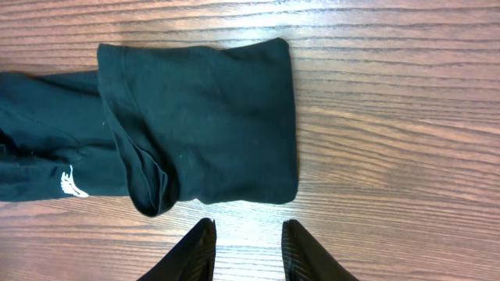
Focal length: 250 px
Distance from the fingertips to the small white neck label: 28.2 cm.
